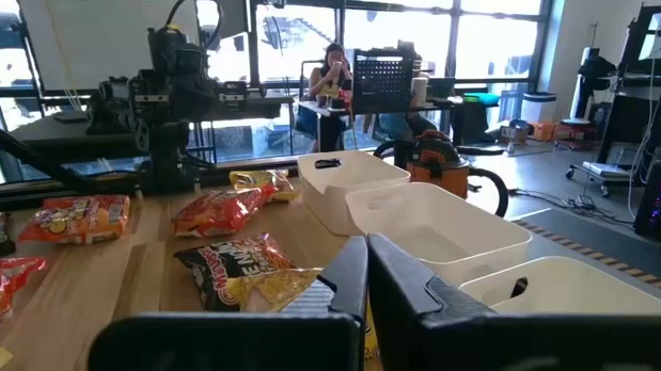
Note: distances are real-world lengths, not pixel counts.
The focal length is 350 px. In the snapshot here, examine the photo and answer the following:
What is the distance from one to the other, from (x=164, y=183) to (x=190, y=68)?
24.6 cm

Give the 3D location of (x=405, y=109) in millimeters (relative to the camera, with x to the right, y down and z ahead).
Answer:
(585, -597, 2703)

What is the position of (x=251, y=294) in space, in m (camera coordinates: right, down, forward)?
(-0.075, 0.104, 0.329)

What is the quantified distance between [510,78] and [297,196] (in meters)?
4.95

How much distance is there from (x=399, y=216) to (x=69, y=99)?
3155 millimetres

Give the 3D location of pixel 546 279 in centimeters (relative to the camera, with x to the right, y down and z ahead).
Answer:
(19.6, 8.6, 30.9)

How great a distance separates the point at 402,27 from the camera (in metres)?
3.93

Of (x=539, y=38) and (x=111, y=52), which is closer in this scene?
(x=111, y=52)

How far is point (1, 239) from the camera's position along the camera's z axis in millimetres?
476

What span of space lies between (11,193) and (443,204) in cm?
76.6

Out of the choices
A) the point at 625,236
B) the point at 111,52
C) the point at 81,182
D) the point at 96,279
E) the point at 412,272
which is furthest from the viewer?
the point at 111,52

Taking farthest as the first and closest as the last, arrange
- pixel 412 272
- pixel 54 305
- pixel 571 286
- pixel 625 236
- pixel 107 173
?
pixel 625 236 > pixel 107 173 > pixel 54 305 > pixel 571 286 > pixel 412 272

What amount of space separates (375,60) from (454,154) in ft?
2.88

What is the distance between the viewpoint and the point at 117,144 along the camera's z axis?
0.92m

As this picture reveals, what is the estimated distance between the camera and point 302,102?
3.08 metres

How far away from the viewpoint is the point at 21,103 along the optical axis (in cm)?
277.3

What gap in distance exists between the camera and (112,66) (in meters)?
2.75

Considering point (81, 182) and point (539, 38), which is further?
point (539, 38)

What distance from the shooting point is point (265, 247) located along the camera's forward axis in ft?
1.36

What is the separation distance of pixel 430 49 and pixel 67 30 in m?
3.56

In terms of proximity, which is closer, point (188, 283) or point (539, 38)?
point (188, 283)

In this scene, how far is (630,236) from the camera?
7.548 feet

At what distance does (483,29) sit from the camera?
428.6cm
